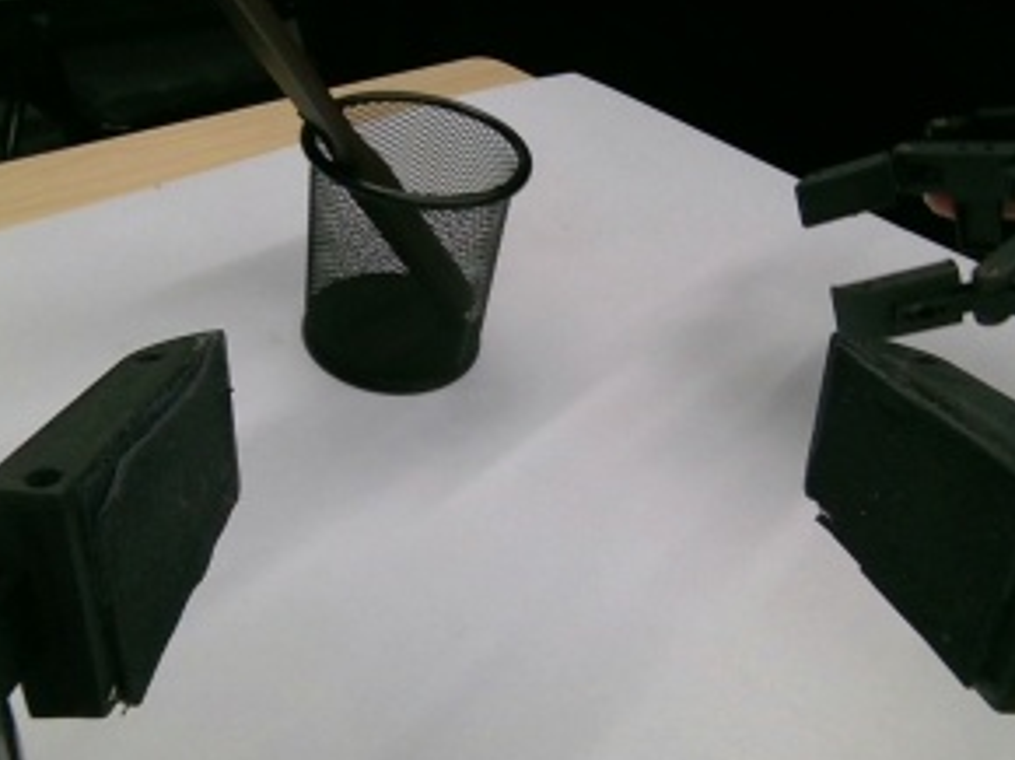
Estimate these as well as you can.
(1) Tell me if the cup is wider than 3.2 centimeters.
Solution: yep
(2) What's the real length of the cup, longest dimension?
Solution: I'd put the cup at 12.6 centimeters.
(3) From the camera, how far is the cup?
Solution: The cup sits about 27.6 centimeters away.
